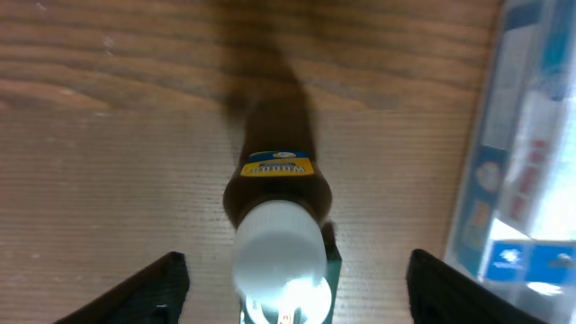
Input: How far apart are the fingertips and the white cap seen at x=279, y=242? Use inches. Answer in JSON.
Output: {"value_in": 0.6}
